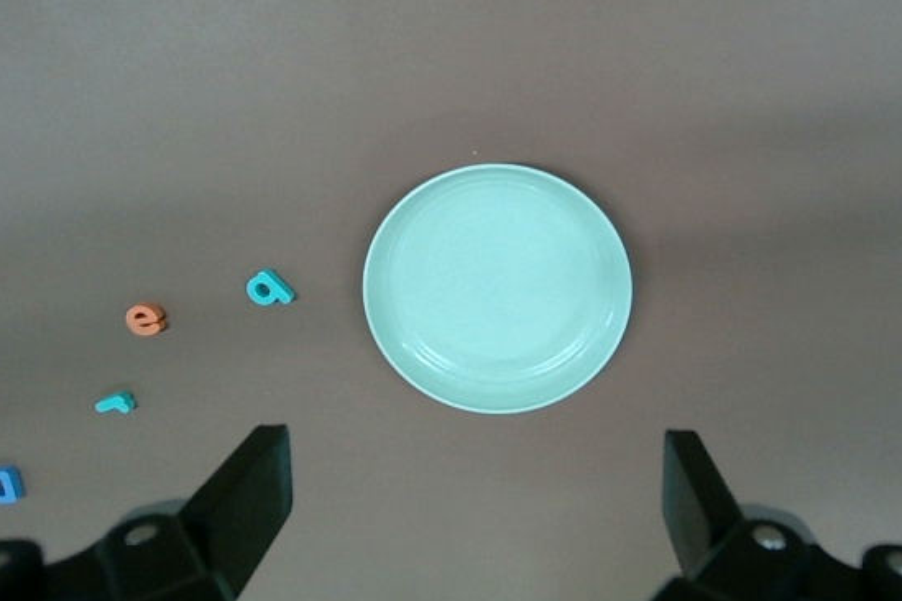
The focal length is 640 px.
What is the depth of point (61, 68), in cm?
44.8
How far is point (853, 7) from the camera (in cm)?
43.9
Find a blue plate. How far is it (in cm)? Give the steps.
Location: (497, 271)
Edges: (363, 289), (631, 289)
Apparent span = 631 − 363 = 268 px
Real span ≈ 19.8 cm
Depth = focal length × real span ÷ apparent span = 640 × 19.8 ÷ 268 = 47.3 cm
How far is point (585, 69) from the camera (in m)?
0.450
